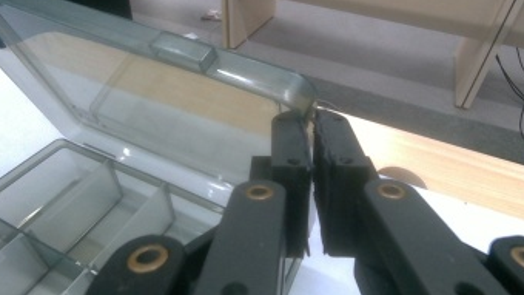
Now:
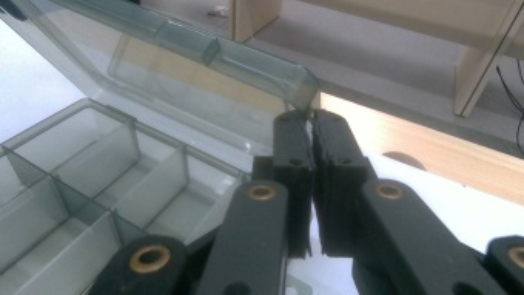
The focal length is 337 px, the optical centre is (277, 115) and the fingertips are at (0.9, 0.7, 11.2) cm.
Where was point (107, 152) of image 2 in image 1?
[84, 197]
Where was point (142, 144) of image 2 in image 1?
[123, 185]
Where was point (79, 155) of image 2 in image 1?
[54, 203]
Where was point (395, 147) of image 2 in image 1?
[393, 162]
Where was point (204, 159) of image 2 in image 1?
[188, 198]
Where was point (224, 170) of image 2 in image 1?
[210, 208]
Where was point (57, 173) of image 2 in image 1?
[30, 229]
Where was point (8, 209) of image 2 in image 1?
out of view
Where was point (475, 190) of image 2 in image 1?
[477, 207]
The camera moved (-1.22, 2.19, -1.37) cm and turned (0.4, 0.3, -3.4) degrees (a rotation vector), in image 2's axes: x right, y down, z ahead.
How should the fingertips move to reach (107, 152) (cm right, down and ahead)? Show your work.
Same point in image 1: (84, 197)
Lens distortion: small
Corrected for the turn = (84, 197) rotated by (-0.4, -0.3, 3.4) degrees = (77, 188)
Shift in y = 188 − 152 = 36 px
Pixels from centre = 188 − 115 = 73 px
Depth = (focal length × move down − pixels from centre × move ahead) / shift = (337 × 2.19 − 73 × (-1.37)) / 36 = (738.03 − (-100.01)) / 36 = 838.04 / 36 = 23.3 cm
Right of the camera ≈ -11.9 cm
Down from the camera ≈ 2.5 cm
Offset = (right, down, depth) − fingertips = (-11.9, 2.5, 23.3) − (0.9, 0.7, 11.2) = (-12.8, 1.8, 12.1) cm
Between the fingers? no
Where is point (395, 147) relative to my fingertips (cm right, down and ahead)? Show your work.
Same point in image 1: (393, 162)
Lens distortion: small
Corrected for the turn = (393, 162) rotated by (-0.4, -0.3, 3.4) degrees = (388, 171)
Shift in y = 171 − 147 = 24 px
Pixels from centre = 171 − 115 = 56 px
Depth = (focal length × move down − pixels from centre × move ahead) / shift = (337 × 2.19 − 56 × (-1.37)) / 24 = (738.03 − (-76.72)) / 24 = 814.75 / 24 = 33.9 cm
Right of the camera = (x − centre x) × depth / focal length = (395 − 277) × 33.9 / 337 = 11.9 cm
Down from the camera = (y − centre y) × depth / focal length = (147 − 115) × 33.9 / 337 = 3.2 cm
Offset = (right, down, depth) − fingertips = (11.9, 3.2, 33.9) − (0.9, 0.7, 11.2) = (11.0, 2.5, 22.7) cm
Between the fingers? no
